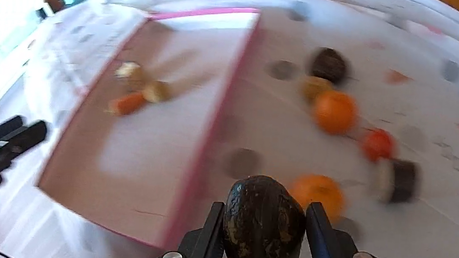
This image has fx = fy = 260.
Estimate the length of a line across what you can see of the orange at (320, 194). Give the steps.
True size ~ 4.2 cm
Edges: (294, 181), (345, 207)
Size in pixels = sqrt((345 - 294)**2 + (207 - 181)**2) = 57 px
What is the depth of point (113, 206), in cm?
20.9
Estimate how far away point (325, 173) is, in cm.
21.6
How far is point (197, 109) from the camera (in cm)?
26.2
